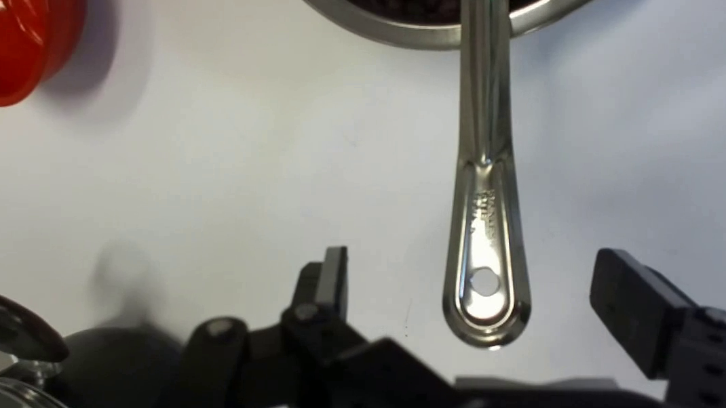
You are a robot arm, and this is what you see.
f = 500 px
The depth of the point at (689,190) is 238 millimeters.
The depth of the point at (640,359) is 135 millimeters.
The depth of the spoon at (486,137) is 167 millimeters.
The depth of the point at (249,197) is 360 millimeters.
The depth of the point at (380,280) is 328 millimeters.
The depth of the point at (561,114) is 255 millimeters.
